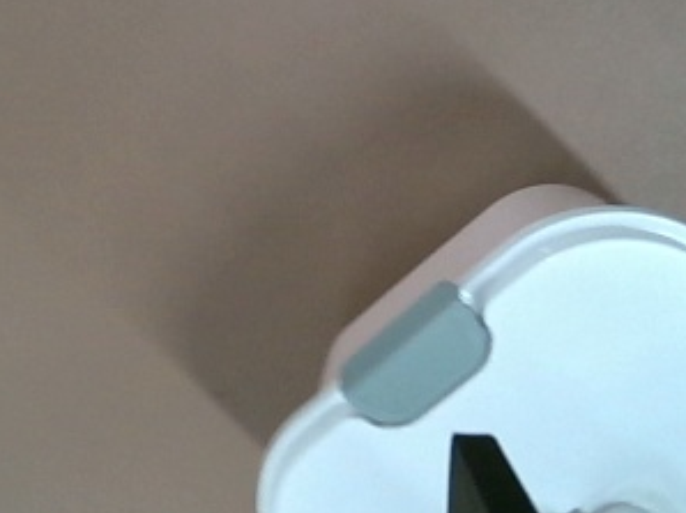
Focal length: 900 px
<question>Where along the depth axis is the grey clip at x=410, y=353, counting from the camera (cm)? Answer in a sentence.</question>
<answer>The camera is separated from the grey clip at x=410, y=353 by 36.0 cm.</answer>
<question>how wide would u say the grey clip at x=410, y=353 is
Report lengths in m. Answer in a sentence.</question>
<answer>Side to side, the width of the grey clip at x=410, y=353 is about 0.036 m.</answer>
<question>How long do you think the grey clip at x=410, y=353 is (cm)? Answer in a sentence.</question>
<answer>The estimate for the length of the grey clip at x=410, y=353 is 6.5 cm.</answer>
